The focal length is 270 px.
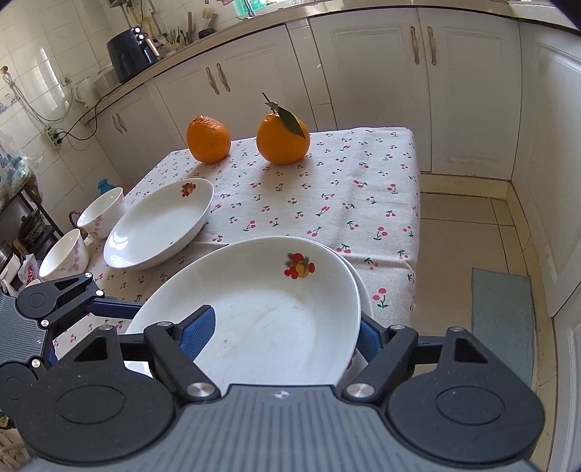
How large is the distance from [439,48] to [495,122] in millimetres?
341

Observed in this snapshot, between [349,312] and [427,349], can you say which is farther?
[349,312]

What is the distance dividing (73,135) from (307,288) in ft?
6.75

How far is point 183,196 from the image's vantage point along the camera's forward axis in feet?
1.31

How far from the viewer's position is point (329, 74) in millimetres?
835

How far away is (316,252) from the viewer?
0.17 metres

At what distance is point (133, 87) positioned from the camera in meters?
1.10

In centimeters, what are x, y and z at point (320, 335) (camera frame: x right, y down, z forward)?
(2.1, 4.6, 13.8)

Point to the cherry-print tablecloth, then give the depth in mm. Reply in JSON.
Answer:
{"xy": [326, 189], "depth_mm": 329}

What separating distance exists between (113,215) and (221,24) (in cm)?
146.5

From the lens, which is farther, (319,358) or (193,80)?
(193,80)

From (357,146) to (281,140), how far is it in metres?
0.11

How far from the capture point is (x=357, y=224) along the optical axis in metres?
0.27

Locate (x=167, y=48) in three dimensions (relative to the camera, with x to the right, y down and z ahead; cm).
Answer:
(-72.9, -128.8, 126.7)

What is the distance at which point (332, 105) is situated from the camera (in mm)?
932

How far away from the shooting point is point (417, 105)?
79.1 centimetres

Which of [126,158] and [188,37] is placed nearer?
[188,37]

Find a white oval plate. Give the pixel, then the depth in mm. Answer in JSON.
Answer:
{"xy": [159, 227], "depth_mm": 382}

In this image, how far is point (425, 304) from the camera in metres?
0.73
